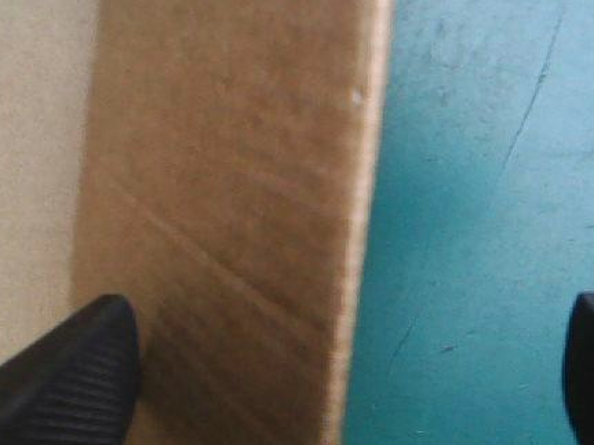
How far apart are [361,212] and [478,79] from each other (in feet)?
0.357

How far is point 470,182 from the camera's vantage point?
0.603 ft

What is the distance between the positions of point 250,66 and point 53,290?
0.391 ft

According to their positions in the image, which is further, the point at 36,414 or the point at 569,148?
the point at 569,148

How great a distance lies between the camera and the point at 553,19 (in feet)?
0.563

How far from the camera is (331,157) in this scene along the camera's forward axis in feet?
0.275

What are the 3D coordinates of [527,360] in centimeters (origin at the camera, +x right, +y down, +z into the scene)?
(6.6, 3.9, 19.6)

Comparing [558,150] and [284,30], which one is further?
[558,150]

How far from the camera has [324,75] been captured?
8.5 cm

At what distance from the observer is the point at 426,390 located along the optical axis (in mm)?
200

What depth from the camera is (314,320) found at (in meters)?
0.088

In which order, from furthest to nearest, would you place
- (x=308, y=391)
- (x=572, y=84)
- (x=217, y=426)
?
(x=572, y=84), (x=217, y=426), (x=308, y=391)

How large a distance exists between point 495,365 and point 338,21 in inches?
5.59

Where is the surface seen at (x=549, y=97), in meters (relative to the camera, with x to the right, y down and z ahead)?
(0.067, -0.033, 0.177)

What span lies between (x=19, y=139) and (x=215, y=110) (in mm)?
96

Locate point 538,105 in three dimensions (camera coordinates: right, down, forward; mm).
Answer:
(65, -31, 177)

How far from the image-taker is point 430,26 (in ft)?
0.571

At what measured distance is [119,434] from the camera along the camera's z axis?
11.9 centimetres

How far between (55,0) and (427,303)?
12.8 centimetres

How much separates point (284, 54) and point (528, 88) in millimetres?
106

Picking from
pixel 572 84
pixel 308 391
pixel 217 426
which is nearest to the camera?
pixel 308 391

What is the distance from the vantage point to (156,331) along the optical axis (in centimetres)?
13.4

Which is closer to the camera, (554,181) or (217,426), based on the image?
(217,426)
